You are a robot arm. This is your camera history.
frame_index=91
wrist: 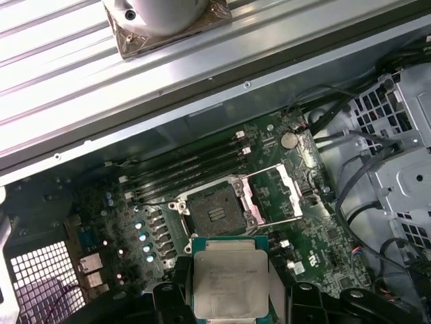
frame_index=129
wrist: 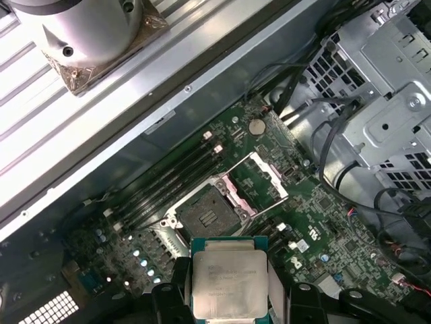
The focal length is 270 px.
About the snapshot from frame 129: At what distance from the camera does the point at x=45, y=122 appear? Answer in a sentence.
Along the camera's viewing axis, the point at x=45, y=122 is 358 mm out.
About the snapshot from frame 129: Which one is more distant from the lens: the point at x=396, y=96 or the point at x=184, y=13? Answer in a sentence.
As for the point at x=396, y=96 and the point at x=184, y=13, the farther away is the point at x=184, y=13.
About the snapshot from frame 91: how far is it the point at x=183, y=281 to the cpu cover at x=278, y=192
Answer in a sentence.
The distance from the point at x=183, y=281 to the cpu cover at x=278, y=192 is 220 mm.
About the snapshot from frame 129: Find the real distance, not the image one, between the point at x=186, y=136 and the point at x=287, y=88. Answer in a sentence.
The straight-line distance between the point at x=186, y=136 and the point at x=287, y=88 is 141 mm.
